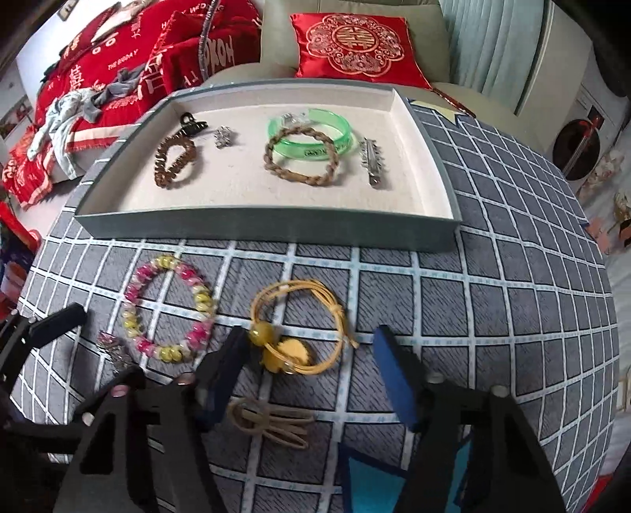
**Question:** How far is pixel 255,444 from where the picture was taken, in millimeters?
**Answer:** 97 mm

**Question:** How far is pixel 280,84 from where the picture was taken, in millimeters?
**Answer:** 222 mm

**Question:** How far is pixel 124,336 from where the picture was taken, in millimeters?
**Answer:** 121 mm

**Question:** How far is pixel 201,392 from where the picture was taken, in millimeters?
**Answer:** 68 mm

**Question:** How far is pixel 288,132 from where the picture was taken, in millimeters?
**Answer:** 169 mm

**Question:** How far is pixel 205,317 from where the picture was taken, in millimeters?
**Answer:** 123 mm

